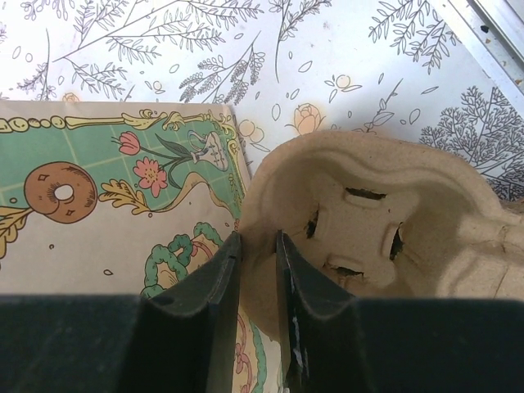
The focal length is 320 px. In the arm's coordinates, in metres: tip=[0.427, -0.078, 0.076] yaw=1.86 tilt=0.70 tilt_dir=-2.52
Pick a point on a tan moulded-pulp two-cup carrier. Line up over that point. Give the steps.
Tan moulded-pulp two-cup carrier: at (394, 217)
Where the gripper would land: (259, 241)
Error right in the picture ~ 0.064 m
Error up in the picture ~ 0.005 m
Picture right, in the arm's axes = (cos(yaw), sin(yaw)) = (cos(1.86), sin(1.86)) = (-0.285, 0.958)
Picture up, in the arm's axes = (-sin(yaw), cos(yaw)) = (-0.958, -0.285)
Move = error right * picture right + error up * picture up = 0.064 * (-0.285, 0.958) + 0.005 * (-0.958, -0.285) = (-0.023, 0.060) m
New position = tip + move = (0.427, -0.078) + (-0.023, 0.060) = (0.404, -0.018) m
Distance to move = sqrt((-0.023)**2 + 0.060**2) = 0.064 m
Lined up before moving (within 0.02 m)? 0.064 >= 0.02, so no
